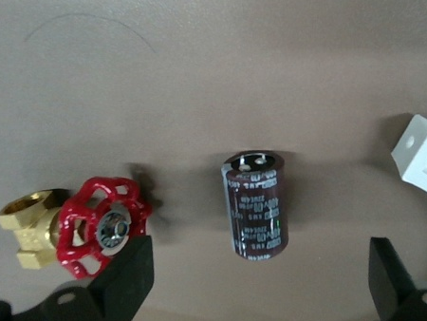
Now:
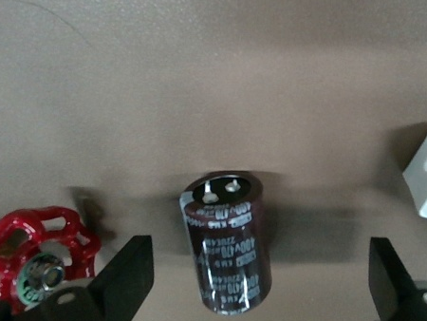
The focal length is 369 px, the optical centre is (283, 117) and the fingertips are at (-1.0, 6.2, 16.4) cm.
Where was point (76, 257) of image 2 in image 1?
[134, 218]
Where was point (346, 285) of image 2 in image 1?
[346, 242]
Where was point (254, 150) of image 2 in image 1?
[277, 134]
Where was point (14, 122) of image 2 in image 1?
[90, 110]
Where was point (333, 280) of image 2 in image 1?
[336, 238]
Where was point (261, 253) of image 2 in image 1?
[282, 212]
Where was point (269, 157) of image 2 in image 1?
[288, 139]
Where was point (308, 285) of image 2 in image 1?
[317, 243]
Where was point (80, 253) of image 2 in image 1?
[138, 214]
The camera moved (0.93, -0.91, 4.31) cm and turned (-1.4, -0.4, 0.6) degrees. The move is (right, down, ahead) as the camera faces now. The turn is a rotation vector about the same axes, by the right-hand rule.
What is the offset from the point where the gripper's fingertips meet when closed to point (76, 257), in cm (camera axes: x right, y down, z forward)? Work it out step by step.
Same point in image 1: (134, 218)
Lens distortion: small
Corrected for the turn = (134, 218) rotated by (1.4, 0.4, -0.6) degrees = (139, 210)
Disparity in x = 139 - 76 = 63 px
Pixels from centre = 139 - 283 = -144 px
Depth = (focal length × move right - pixels from centre × move ahead) / disparity = (369 × 0.93 - (-144) × 4.31) / 63 = (343.17 - (-620.64)) / 63 = 963.81 / 63 = 15.3 cm
Right of the camera ≈ -8.7 cm
Down from the camera ≈ 5.9 cm
Offset = (right, down, depth) - fingertips = (-8.7, 5.9, 15.3) - (-1.0, 6.2, 16.4) = (-7.7, -0.3, -1.1) cm
Would the fingertips close on that exact spot? no
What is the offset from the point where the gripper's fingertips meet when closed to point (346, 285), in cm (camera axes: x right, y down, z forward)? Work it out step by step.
Same point in image 1: (346, 242)
Lens distortion: small
Corrected for the turn = (346, 242) rotated by (1.4, 0.4, -0.6) degrees = (349, 232)
Disparity in y = 232 - 285 = -53 px
Pixels from centre = 232 - 117 = 115 px
Depth = (focal length × move down - pixels from centre × move ahead) / disparity = (369 × (-0.91) - 115 × 4.31) / (-53) = (-335.79 - 495.65) / (-53) = -831.44 / (-53) = 15.7 cm
Right of the camera = (x - centre x) × depth / focal length = (346 - 283) × 15.7 / 369 = 2.7 cm
Down from the camera = (y - centre y) × depth / focal length = (285 - 117) × 15.7 / 369 = 7.1 cm
Offset = (right, down, depth) - fingertips = (2.7, 7.1, 15.7) - (-1.0, 6.2, 16.4) = (3.7, 0.9, -0.7) cm
Would the fingertips close on that exact spot? maybe
